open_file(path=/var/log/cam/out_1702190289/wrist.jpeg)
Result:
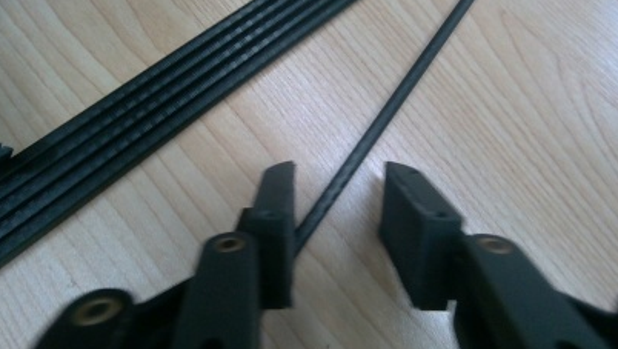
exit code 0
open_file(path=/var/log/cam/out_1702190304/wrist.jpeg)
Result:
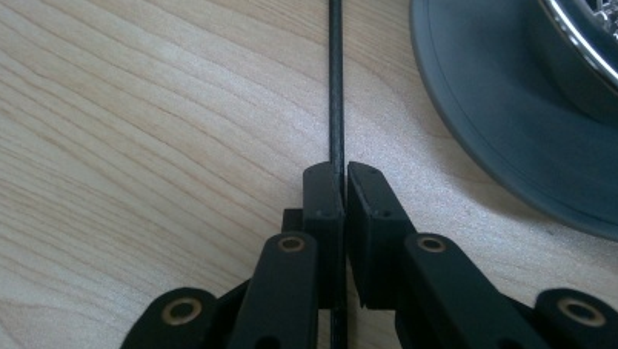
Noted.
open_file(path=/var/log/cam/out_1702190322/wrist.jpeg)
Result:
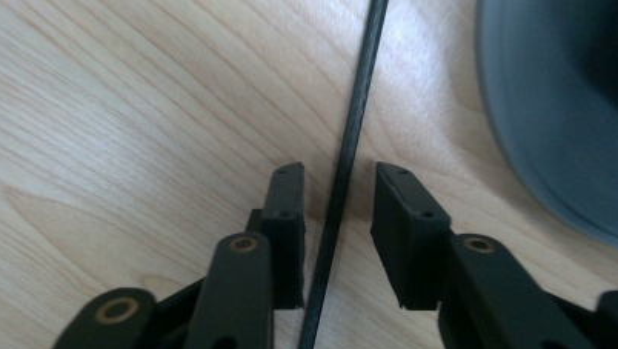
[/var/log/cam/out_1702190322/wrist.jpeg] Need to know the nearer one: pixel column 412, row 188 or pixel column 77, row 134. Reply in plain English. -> Depth-wise, of pixel column 412, row 188 and pixel column 77, row 134, the nearer is pixel column 412, row 188.
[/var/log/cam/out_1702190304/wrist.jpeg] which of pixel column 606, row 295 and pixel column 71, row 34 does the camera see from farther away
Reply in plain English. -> Ranking pixel column 606, row 295 and pixel column 71, row 34 by depth, the farther comes out as pixel column 71, row 34.
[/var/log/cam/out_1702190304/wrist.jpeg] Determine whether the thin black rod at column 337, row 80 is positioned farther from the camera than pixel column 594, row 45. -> Yes.
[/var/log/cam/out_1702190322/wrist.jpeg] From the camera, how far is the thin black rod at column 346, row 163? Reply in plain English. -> The z-distance from the camera to the thin black rod at column 346, row 163 is 4.4 inches.
